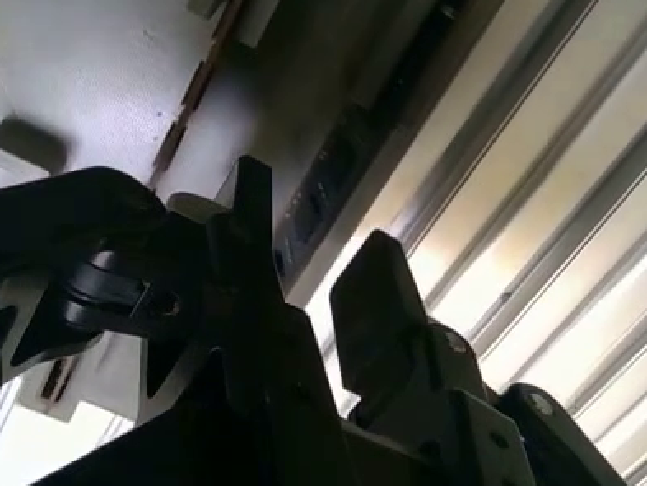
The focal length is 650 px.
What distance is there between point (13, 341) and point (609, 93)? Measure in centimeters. 14.4 cm.
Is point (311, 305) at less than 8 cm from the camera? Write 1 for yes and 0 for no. 0
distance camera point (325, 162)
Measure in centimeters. 15.1 cm.
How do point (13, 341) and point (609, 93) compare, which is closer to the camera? Point (13, 341).
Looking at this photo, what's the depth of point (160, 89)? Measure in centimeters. 14.9 cm.
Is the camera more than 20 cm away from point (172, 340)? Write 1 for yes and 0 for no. 0
